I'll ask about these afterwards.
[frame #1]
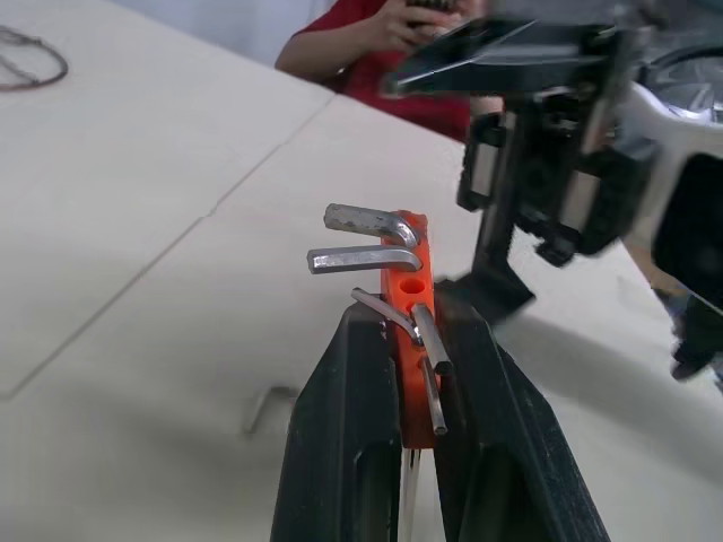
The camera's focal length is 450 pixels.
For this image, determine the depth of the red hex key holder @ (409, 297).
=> 0.082 metres
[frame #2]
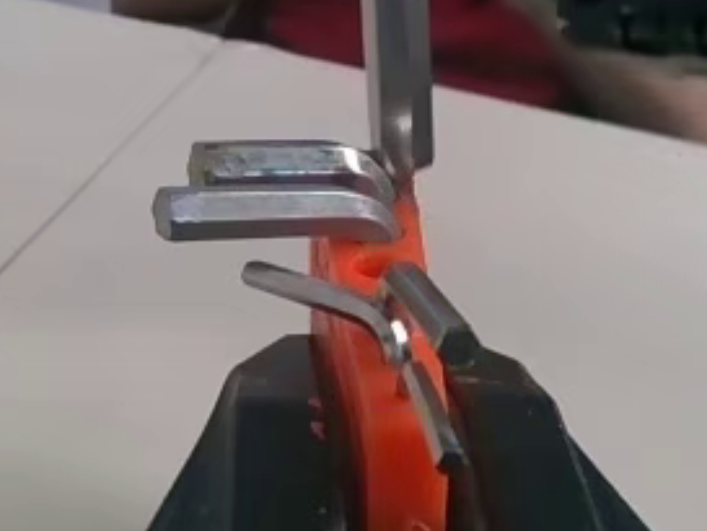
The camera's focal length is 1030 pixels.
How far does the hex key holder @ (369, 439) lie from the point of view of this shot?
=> 0.073 metres
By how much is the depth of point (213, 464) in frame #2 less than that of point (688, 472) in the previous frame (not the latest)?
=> 0.169 metres
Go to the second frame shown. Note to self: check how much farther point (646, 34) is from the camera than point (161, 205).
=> 0.042 metres
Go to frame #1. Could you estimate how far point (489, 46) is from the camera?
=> 0.097 metres
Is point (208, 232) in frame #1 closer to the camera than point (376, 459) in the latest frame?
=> no
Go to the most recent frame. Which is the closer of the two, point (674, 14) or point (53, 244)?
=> point (674, 14)
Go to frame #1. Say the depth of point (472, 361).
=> 0.068 metres
